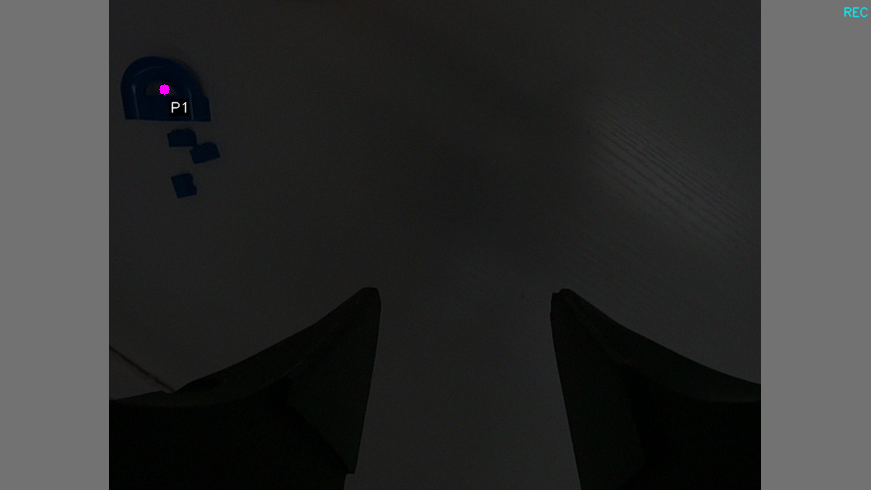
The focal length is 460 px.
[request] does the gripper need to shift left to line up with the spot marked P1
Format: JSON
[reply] {"result": true}
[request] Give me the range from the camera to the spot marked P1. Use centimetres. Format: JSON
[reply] {"result_cm": 29.6}
